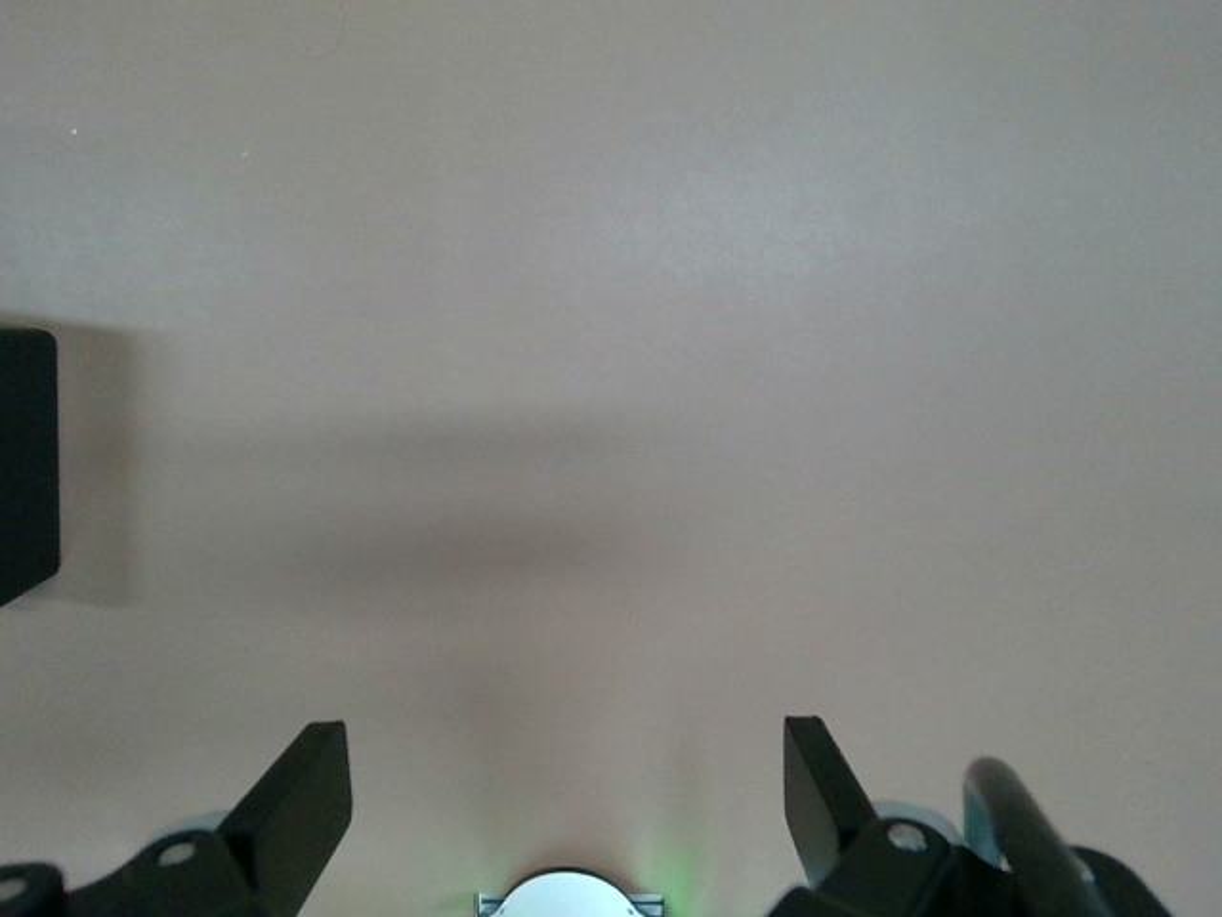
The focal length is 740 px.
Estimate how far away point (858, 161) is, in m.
0.584
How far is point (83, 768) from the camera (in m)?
0.723
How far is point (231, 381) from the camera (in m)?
0.639
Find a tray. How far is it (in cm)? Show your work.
Location: (23, 459)
Edges: (30, 329), (30, 591)
Size in pixels = 591 - 329 = 262 px
True size ≈ 22.6 cm
Distance from the camera = focal length · true size / size in pixels = 740 · 22.6 / 262 = 63.8 cm
